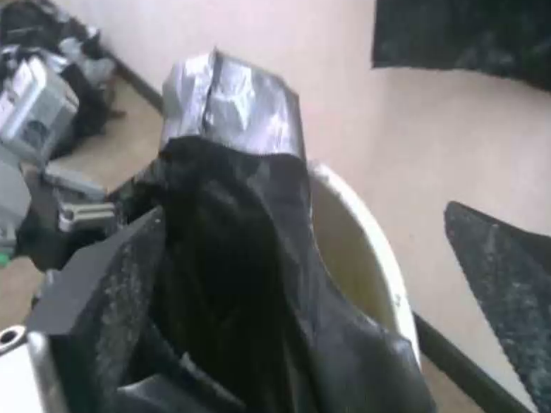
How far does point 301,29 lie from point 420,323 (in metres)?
0.43

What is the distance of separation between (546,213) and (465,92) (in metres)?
0.14

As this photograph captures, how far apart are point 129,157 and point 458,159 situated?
80.5 centimetres

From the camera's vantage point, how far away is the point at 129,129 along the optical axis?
3.305ft

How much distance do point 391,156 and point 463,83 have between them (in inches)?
5.39

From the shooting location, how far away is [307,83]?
1.949 feet

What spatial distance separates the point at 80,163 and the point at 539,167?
3.227 feet

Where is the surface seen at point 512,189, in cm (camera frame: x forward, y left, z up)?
(41.7, -29.0, 1.6)

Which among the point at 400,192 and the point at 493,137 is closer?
the point at 493,137

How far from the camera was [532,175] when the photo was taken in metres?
0.39

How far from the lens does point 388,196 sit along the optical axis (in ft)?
1.85

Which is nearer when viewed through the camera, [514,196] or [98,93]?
[514,196]

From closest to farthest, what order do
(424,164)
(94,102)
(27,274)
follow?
(424,164)
(27,274)
(94,102)

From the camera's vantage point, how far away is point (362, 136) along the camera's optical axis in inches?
21.76

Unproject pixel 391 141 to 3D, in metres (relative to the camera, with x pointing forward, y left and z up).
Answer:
(0.518, -0.175, 0.074)

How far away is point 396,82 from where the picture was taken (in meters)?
0.48

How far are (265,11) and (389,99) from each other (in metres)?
0.24

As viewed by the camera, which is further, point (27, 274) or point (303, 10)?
point (27, 274)

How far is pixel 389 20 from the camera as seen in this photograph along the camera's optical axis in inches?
14.12

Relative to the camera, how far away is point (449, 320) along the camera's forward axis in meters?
0.56

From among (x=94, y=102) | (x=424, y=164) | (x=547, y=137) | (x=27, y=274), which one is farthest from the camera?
(x=94, y=102)

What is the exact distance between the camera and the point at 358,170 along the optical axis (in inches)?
23.13

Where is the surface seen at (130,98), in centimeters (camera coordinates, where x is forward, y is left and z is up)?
(110.8, 46.7, 26.3)
